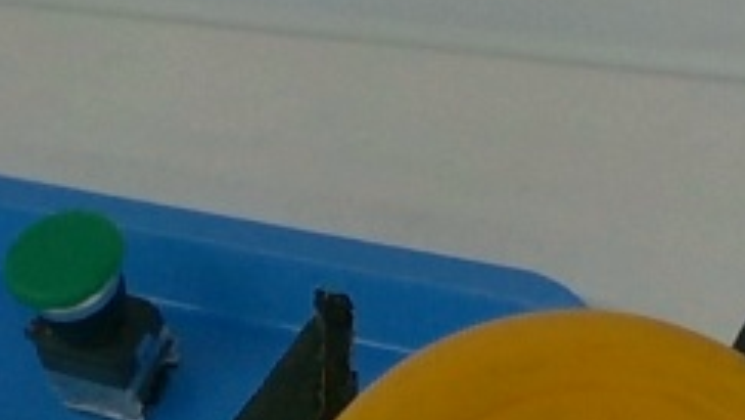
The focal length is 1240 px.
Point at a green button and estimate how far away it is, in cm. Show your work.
Pixel: (65, 255)
Endpoints: (9, 287), (119, 233)
Size in the image = sqrt((119 - 9)^2 + (287 - 233)^2) = 123 px
True size ≈ 3.6 cm
Depth = focal length * true size / size in the image = 1240 * 3.6 / 123 = 36.3 cm
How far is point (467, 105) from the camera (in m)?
0.528
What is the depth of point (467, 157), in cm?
50.6
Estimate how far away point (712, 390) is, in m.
0.073
